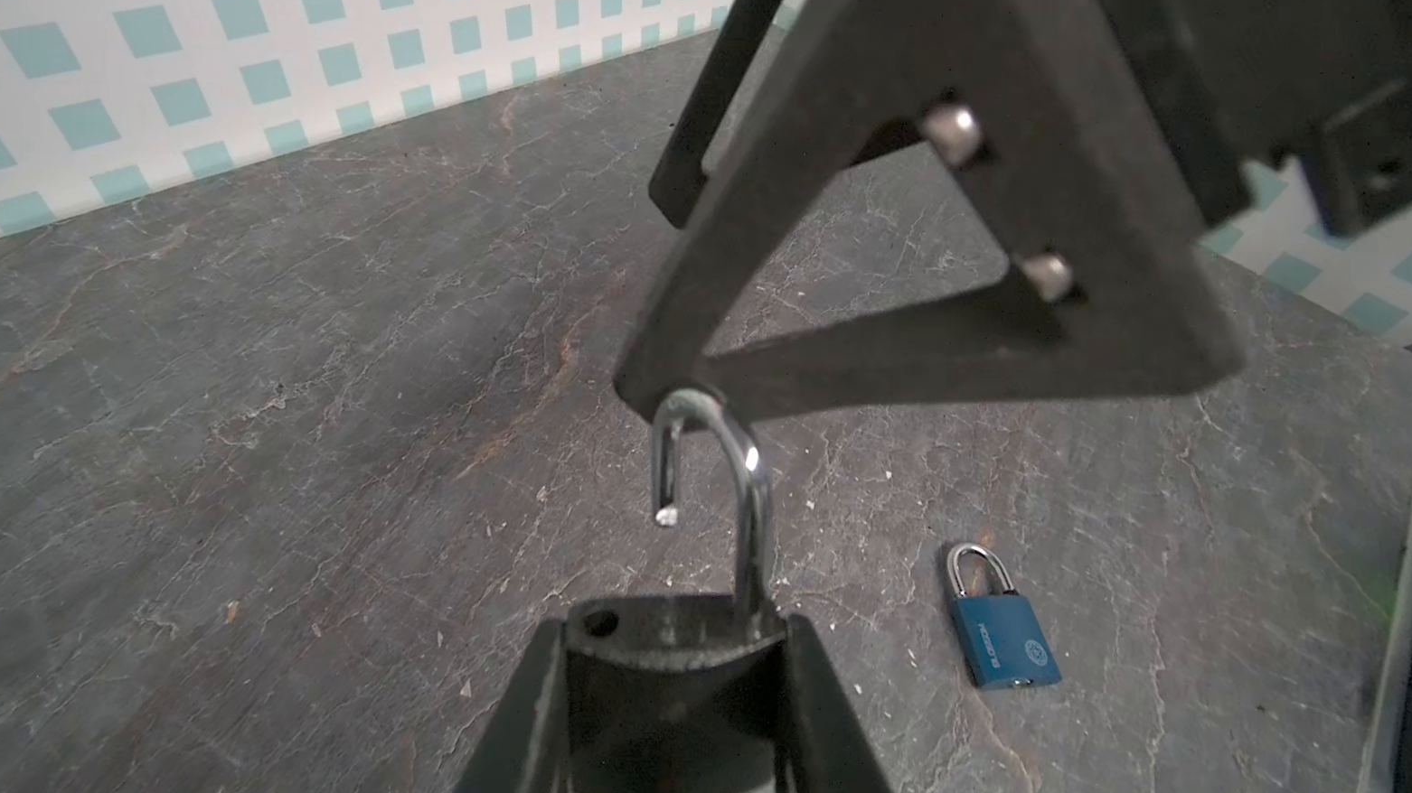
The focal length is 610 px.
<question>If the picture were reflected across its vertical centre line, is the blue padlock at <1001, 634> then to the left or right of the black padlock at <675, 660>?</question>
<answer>left</answer>
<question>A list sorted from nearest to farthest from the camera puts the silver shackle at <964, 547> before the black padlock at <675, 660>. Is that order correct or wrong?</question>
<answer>wrong</answer>
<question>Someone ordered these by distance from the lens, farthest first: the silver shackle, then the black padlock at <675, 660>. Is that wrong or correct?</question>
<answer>correct</answer>
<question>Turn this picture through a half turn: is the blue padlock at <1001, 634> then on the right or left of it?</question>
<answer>left</answer>
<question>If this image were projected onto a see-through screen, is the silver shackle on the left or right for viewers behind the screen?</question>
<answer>left</answer>
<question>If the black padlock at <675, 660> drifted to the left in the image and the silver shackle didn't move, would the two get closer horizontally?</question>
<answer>no</answer>
